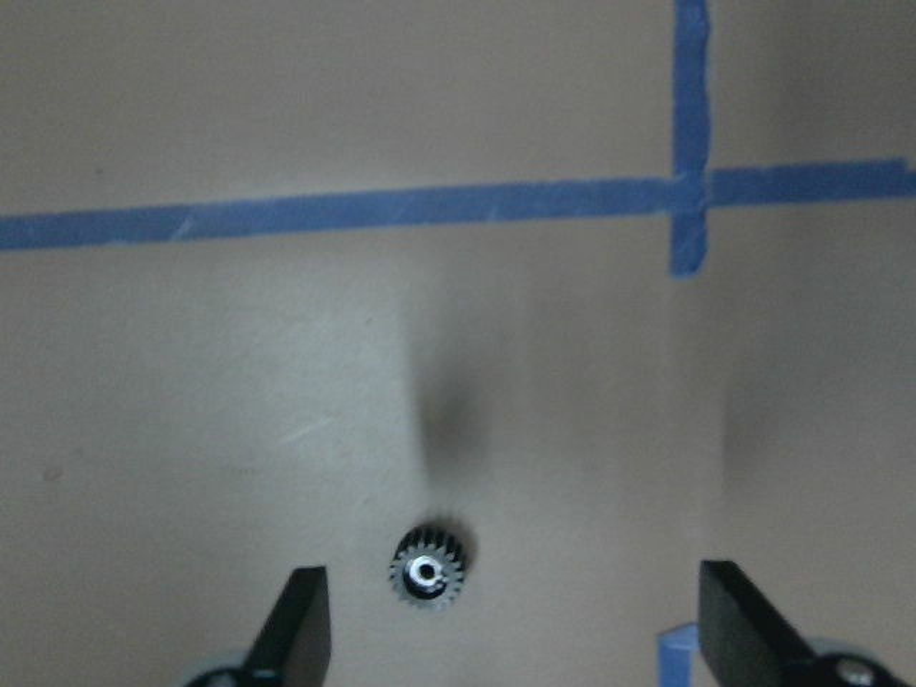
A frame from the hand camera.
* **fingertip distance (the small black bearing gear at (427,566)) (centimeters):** 4.0
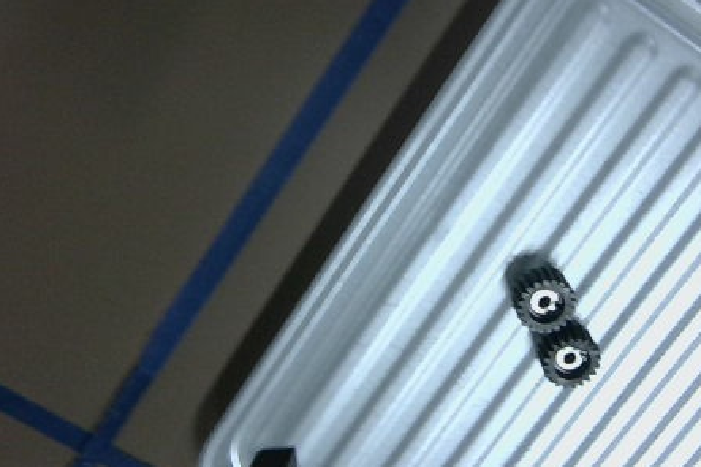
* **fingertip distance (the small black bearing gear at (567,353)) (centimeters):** 11.2
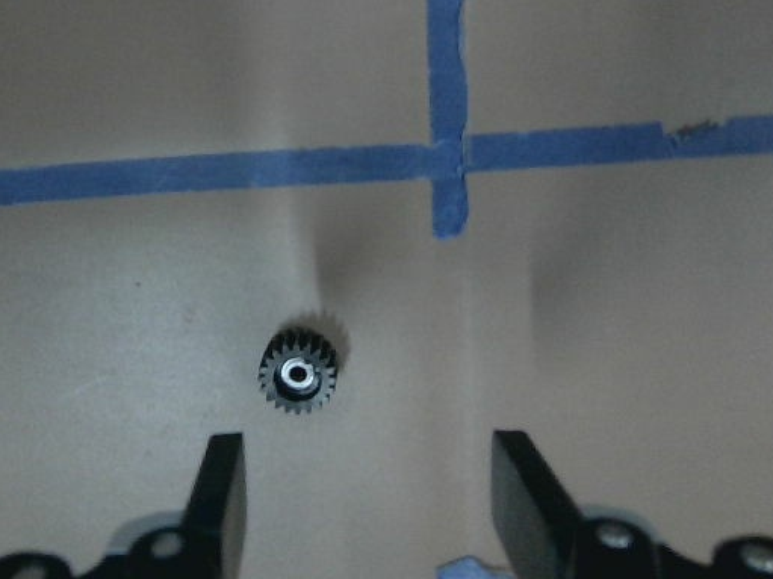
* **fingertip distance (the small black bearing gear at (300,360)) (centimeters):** 4.2
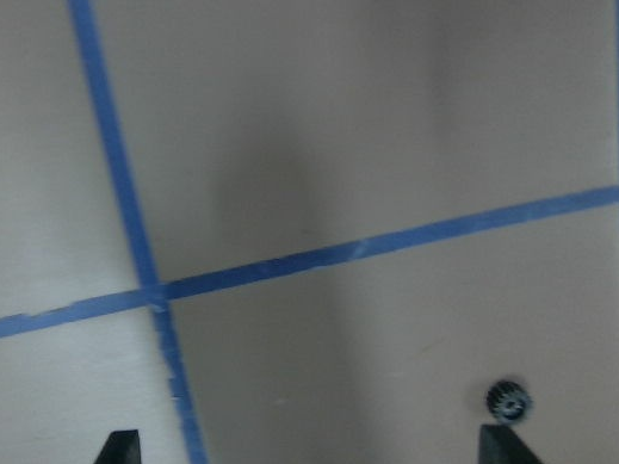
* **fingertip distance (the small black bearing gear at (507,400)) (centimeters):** 18.0
